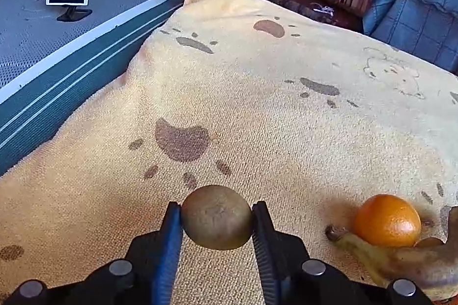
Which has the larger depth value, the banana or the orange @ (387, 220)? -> the orange
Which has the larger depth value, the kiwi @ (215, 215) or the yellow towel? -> the yellow towel
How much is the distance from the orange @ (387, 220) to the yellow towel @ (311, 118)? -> 115 mm
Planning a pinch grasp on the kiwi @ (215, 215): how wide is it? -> 27 mm
